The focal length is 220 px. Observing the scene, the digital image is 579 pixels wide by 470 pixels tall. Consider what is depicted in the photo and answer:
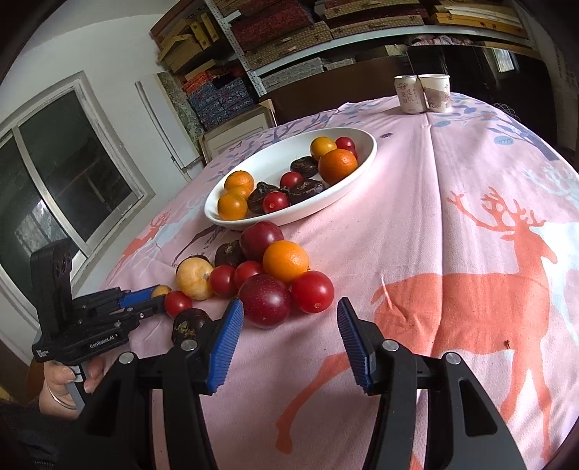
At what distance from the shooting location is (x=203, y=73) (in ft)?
3.95

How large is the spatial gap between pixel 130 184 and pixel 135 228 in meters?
0.33

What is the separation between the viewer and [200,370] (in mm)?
66

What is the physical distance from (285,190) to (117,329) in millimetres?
230

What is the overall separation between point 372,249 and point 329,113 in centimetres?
56.1

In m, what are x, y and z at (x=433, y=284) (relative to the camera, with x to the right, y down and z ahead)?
(0.094, 0.025, 0.124)

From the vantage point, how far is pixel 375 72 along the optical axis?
0.85 metres

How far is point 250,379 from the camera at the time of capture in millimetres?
127

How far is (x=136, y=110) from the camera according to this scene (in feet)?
3.41

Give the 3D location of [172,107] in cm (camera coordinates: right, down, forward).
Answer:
(-89.5, -104.8, 126.0)

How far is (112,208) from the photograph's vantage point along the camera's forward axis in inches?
44.31

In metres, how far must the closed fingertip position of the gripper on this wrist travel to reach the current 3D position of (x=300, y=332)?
0.03

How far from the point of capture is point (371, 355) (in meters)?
0.07

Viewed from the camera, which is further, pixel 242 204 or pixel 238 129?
pixel 238 129

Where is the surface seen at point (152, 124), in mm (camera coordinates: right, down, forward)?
(-979, -860, 1169)

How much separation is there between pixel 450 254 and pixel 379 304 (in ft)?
0.22

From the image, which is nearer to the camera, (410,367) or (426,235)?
(410,367)

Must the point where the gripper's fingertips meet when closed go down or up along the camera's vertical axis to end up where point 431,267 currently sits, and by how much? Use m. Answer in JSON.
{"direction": "up", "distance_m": 0.022}

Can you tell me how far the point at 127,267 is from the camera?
0.36 metres

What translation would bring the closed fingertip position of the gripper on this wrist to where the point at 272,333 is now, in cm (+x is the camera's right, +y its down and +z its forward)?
(-1.5, 2.6, 2.2)

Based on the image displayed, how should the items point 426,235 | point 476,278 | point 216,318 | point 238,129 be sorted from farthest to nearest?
point 238,129 > point 216,318 > point 426,235 > point 476,278

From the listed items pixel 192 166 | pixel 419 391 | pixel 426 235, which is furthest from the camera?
pixel 192 166

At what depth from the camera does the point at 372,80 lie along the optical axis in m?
0.89

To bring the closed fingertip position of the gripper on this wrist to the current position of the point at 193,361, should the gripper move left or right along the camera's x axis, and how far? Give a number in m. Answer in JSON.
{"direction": "left", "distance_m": 0.038}

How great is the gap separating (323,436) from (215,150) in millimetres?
1700

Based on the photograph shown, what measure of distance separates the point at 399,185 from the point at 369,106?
0.45 m

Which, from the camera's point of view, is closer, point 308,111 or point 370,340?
point 370,340
